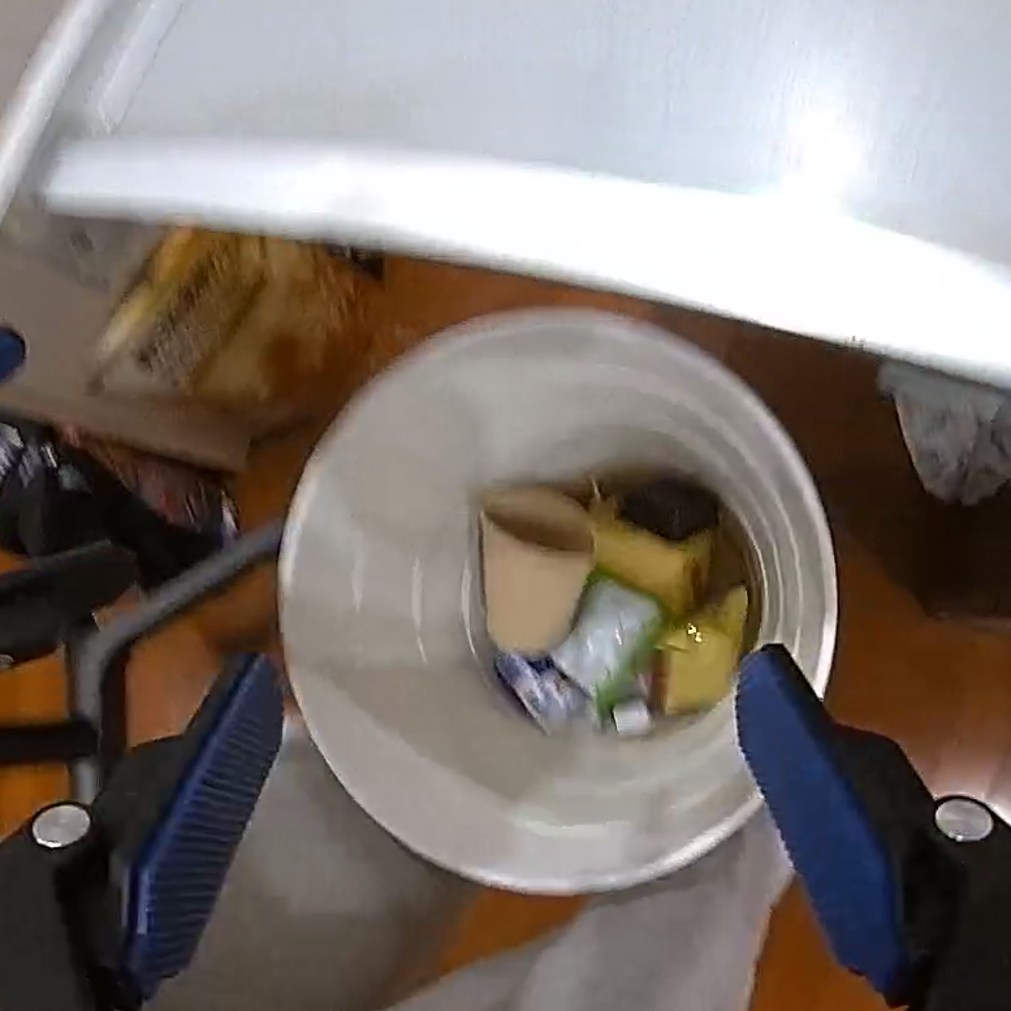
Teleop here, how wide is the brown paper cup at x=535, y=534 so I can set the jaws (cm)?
Something like 7.0 cm.
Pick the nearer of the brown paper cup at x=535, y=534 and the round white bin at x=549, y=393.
The round white bin is closer.
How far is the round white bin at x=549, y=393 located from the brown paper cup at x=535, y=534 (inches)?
It comes to 4.5 in.
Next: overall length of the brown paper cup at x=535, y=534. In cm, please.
Somewhere around 11.2 cm.
